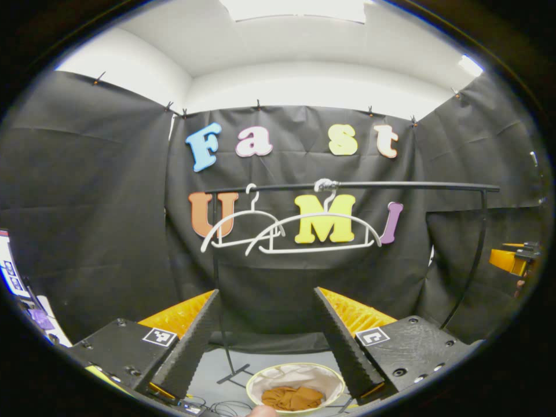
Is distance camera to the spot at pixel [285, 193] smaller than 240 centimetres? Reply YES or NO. YES.
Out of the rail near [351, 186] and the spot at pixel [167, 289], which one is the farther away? That's the spot at pixel [167, 289].
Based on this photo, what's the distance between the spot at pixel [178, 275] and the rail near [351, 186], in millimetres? That's roughly 1171 millimetres.
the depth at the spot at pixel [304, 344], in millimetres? Roughly 1051 millimetres.
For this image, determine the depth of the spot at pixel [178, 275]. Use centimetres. About 102.3 centimetres from the camera.
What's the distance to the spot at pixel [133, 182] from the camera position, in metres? The camera is 0.814 metres from the spot at pixel [133, 182].
